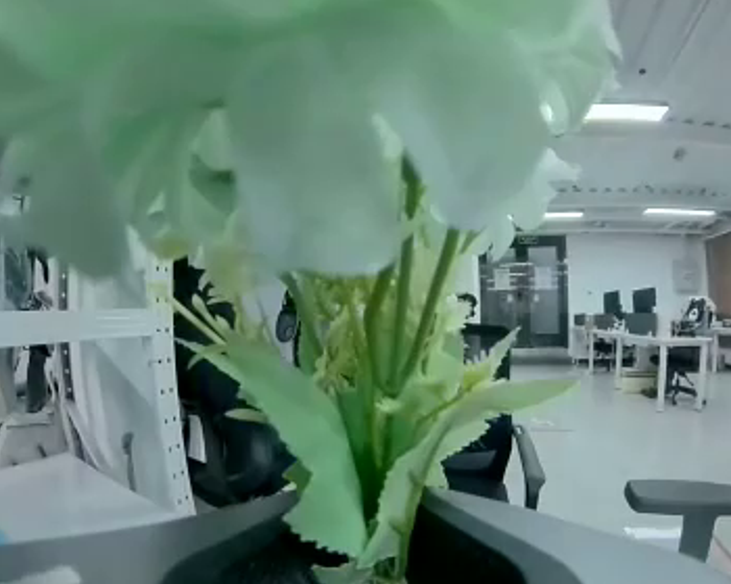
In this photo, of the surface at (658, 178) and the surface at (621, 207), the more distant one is the surface at (621, 207).
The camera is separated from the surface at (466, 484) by 0.87 meters.
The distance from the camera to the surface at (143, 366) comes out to 0.90 meters.
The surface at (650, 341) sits 2.38 meters from the camera.
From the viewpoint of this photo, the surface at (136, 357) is 0.89 meters away.
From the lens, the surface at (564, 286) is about 4.22 meters away.
